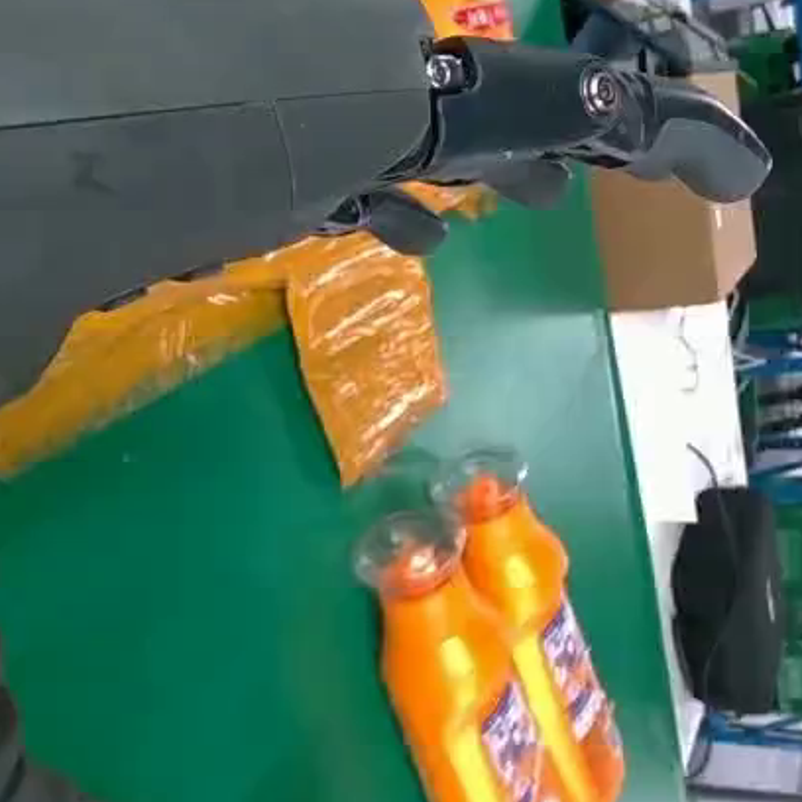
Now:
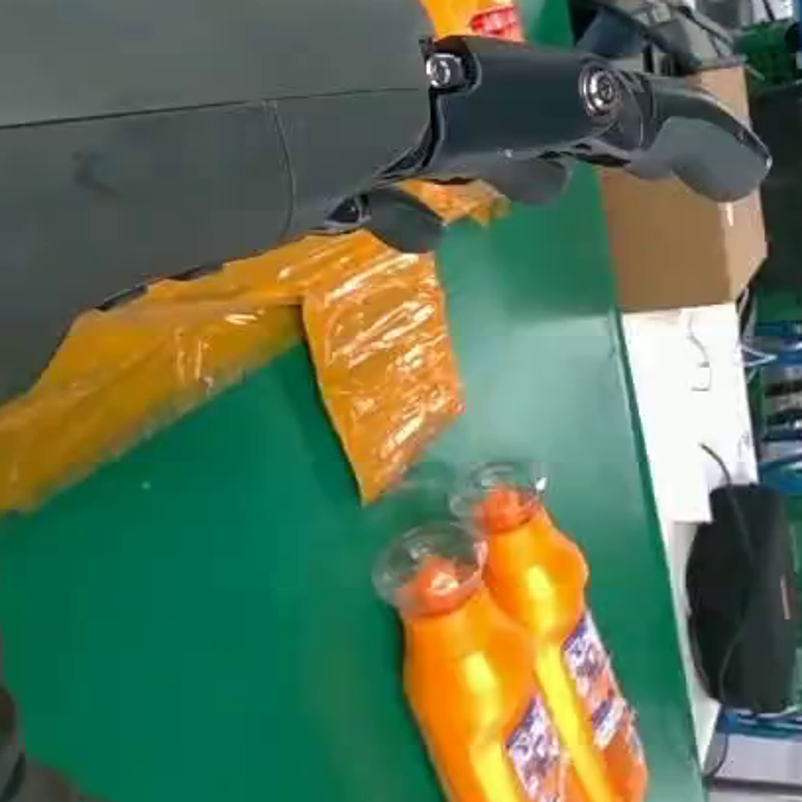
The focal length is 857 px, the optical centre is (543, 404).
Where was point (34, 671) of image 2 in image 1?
[10, 634]
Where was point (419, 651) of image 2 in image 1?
[397, 634]
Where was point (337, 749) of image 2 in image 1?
[312, 729]
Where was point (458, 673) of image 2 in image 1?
[435, 656]
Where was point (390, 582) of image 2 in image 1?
[368, 565]
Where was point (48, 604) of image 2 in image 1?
[25, 569]
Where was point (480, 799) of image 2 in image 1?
[455, 783]
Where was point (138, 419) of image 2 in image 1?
[120, 393]
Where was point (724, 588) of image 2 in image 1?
[708, 589]
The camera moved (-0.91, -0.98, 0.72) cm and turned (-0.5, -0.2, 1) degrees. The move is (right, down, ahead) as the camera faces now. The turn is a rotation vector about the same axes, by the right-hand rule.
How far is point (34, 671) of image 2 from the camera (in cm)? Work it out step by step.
Same point in image 1: (10, 634)
Lens distortion: small
Without the rotation = (10, 634) rotated by (0.5, 0.2, -1) degrees = (19, 635)
Shift in y = 635 - 671 = -36 px
Pixels from centre = 635 - 404 = 231 px
Depth = (focal length * move down - pixels from centre * move ahead) / shift = (857 * (-0.98) - 231 * 0.72) / (-36) = (-839.86 - 166.32) / (-36) = -1006.18 / (-36) = 27.9 cm
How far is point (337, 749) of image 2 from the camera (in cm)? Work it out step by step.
Same point in image 1: (312, 729)
Lens distortion: small
Without the rotation = (312, 729) rotated by (0.5, 0.2, -1) degrees = (322, 724)
Shift in y = 724 - 749 = -25 px
Pixels from centre = 724 - 404 = 320 px
Depth = (focal length * move down - pixels from centre * move ahead) / shift = (857 * (-0.98) - 320 * 0.72) / (-25) = (-839.86 - 230.4) / (-25) = -1070.26 / (-25) = 42.8 cm
